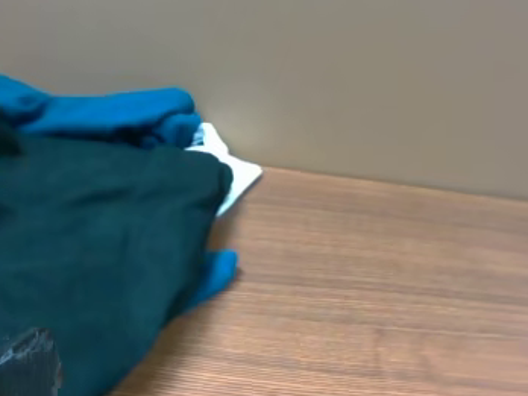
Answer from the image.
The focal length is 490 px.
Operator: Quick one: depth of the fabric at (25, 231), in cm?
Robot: 36.3
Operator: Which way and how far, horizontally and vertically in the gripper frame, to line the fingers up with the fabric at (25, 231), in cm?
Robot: 20.5 left, 12.4 down
